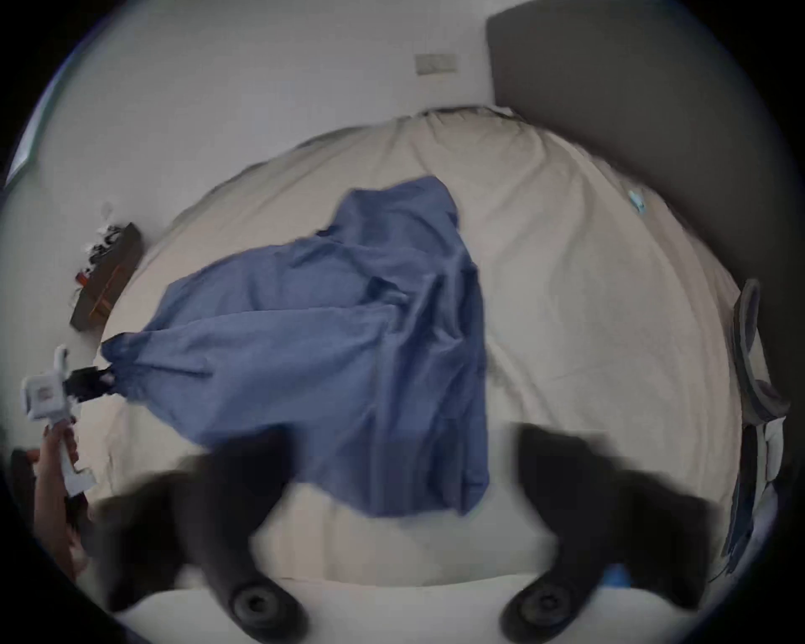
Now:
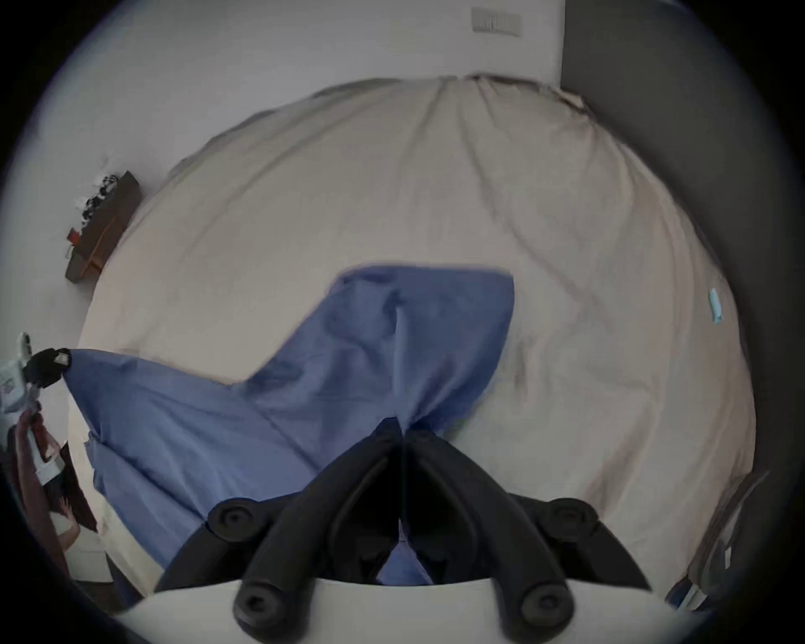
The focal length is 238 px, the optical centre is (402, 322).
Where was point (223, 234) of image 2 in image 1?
[251, 236]
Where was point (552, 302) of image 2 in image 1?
[474, 215]
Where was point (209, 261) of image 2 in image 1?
[242, 252]
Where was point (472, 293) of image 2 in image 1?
[422, 219]
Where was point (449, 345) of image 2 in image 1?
[410, 235]
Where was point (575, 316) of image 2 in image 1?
[491, 218]
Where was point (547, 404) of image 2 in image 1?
[482, 256]
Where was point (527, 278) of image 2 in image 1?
[456, 208]
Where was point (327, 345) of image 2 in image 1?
[339, 255]
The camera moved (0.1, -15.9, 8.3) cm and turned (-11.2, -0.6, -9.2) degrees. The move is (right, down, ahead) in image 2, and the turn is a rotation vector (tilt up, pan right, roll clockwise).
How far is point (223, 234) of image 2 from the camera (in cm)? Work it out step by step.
In image 1: (251, 236)
Lens distortion: too large to triangulate
Depth ≈ 26.5 cm
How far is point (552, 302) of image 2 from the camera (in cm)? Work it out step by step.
In image 1: (474, 215)
Lens distortion: too large to triangulate
Depth ≈ 17.0 cm
